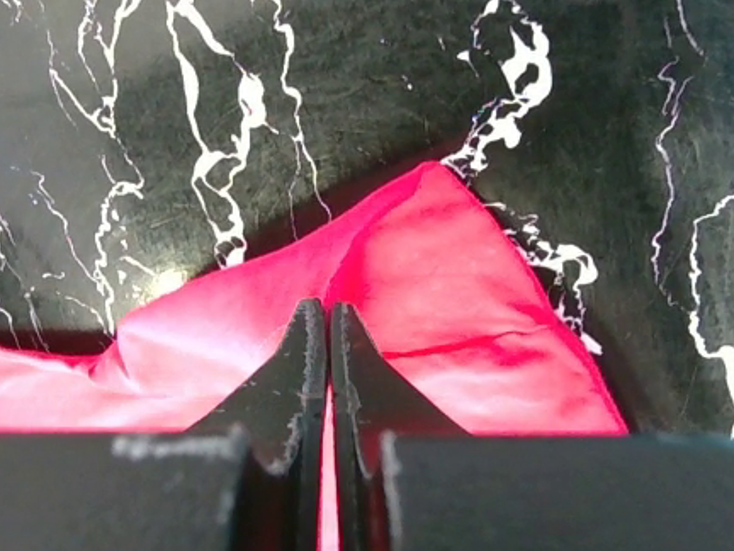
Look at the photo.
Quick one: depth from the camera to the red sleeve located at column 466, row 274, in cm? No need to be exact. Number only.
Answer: 25
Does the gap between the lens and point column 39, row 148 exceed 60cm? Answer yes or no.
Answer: No
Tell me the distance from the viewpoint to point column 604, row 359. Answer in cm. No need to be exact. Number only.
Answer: 25
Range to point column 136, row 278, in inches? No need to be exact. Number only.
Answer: 12
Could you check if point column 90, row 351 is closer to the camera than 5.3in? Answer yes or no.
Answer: No
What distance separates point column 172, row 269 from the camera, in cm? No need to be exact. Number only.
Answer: 30
